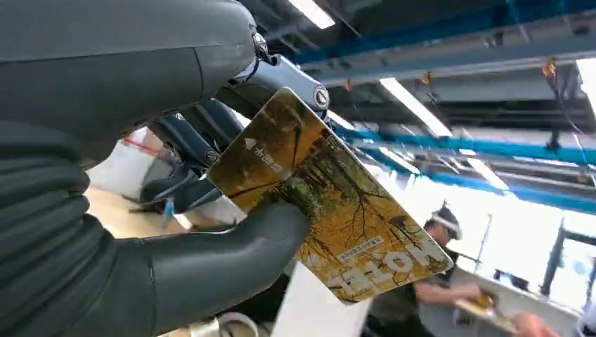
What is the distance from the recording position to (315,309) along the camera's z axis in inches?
21.12

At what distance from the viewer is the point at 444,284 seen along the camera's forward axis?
2.550m
